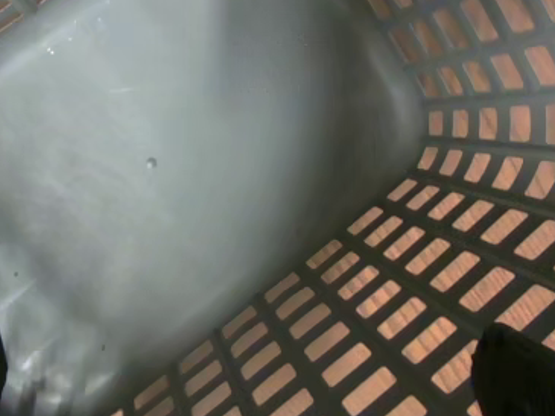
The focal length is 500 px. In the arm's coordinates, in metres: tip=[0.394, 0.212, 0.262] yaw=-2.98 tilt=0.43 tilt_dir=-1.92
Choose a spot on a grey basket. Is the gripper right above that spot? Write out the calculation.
Grey basket: pixel (142, 160)
Going straight down, the gripper lands at: (152, 192)
Gap right in the image ≈ -0.006 m
Gap up in the image ≈ 0.022 m
Image right, in the arm's axes = (cos(yaw), sin(yaw)) = (cos(-2.98), sin(-2.98)) = (-0.987, -0.161)
Image up, in the arm's axes = (-sin(yaw), cos(yaw)) = (0.161, -0.987)
Move = gap right × image right + gap up × image up = -0.006 × (-0.987, -0.161) + 0.022 × (0.161, -0.987) = (0.009, -0.021) m
Goal = tip + move = (0.394, 0.212) + (0.009, -0.021) = (0.403, 0.191) m
Distance to move = √(0.009² + (-0.021)²) = 0.023 m
Lined up (within 0.02 m)? 0.023 ≥ 0.02, so no
